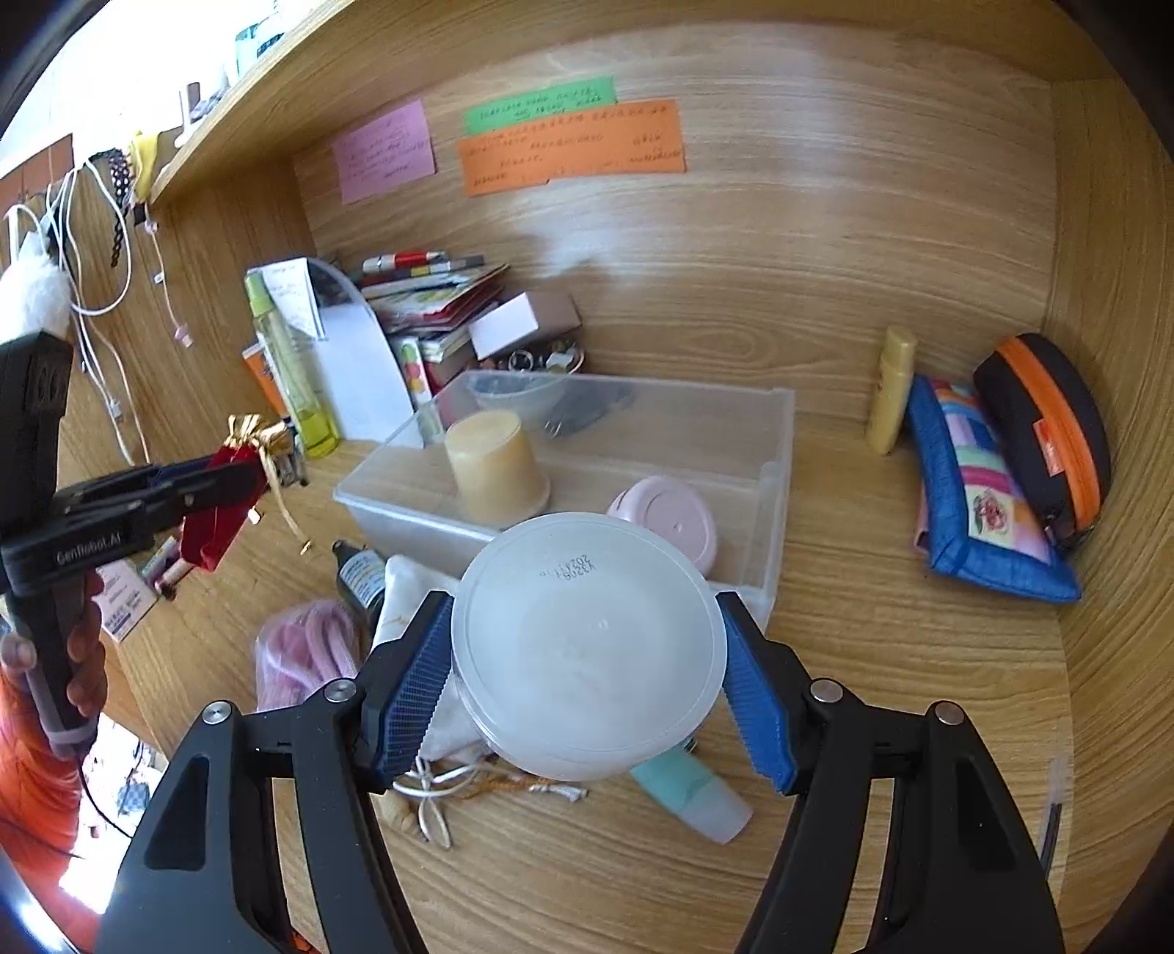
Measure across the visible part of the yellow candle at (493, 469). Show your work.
Actual size ≈ 5.4 cm
Edges: (458, 486), (532, 451)
Size in the image = √((532 - 458)² + (486 - 451)²) = 82 px
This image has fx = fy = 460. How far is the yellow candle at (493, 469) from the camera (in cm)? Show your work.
Distance from the camera = focal length × actual size / size in the image = 460 × 5.4 / 82 = 30.3 cm
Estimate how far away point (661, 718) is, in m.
0.085
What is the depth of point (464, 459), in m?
0.278
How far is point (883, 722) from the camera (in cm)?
6.3
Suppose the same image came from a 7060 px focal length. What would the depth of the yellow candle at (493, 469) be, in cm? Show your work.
Distance from the camera = focal length × actual size / size in the image = 7060 × 5.4 / 82 = 464.9 cm
